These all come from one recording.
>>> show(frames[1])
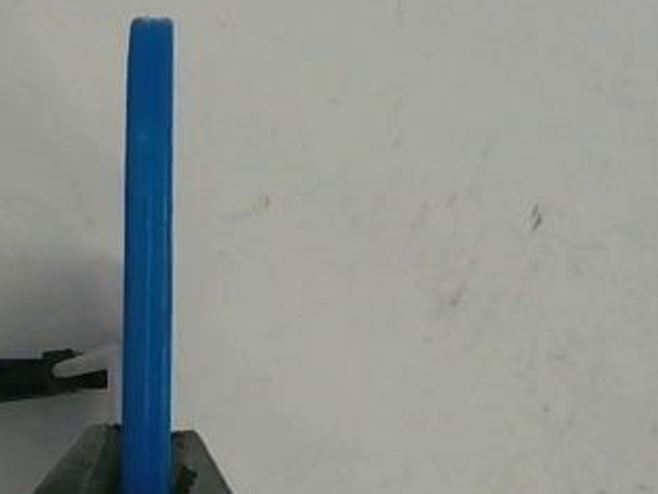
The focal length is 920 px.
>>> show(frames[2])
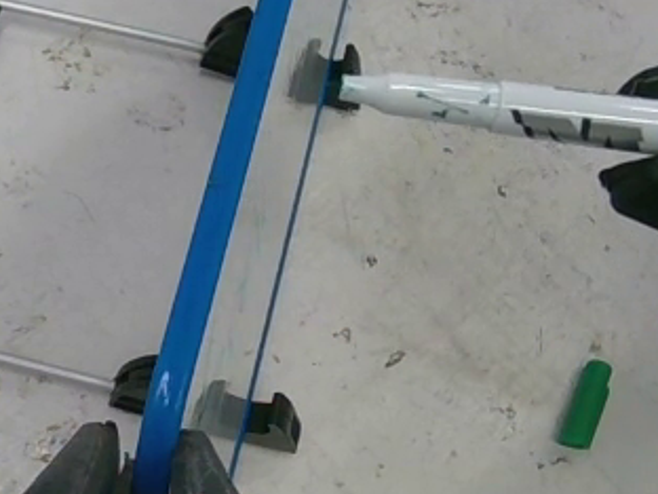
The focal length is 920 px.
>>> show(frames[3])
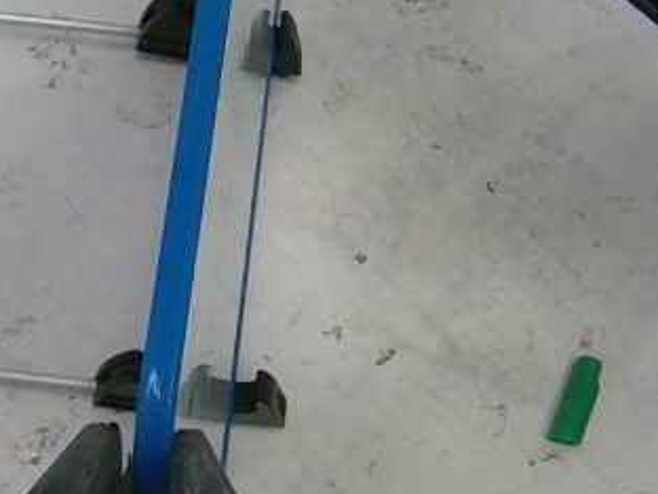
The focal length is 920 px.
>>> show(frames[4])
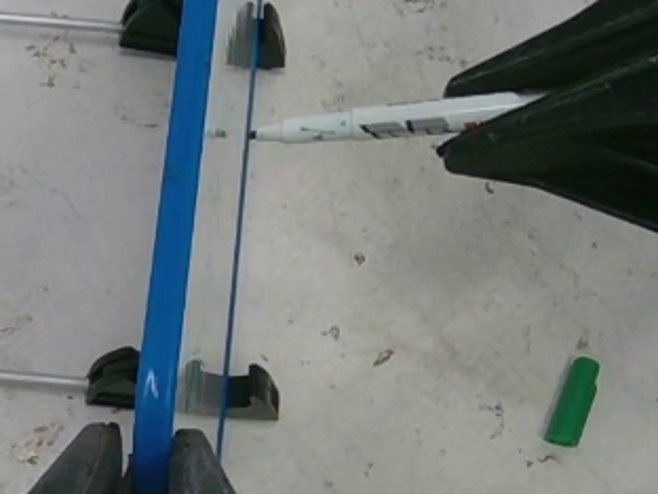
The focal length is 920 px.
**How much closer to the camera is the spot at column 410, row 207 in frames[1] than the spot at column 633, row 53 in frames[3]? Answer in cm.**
10.0 cm

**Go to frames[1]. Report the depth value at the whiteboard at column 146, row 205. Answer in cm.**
10.9 cm

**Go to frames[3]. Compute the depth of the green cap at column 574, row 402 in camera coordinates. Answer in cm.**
40.6 cm

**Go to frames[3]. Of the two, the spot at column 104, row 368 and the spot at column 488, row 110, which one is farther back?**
the spot at column 488, row 110

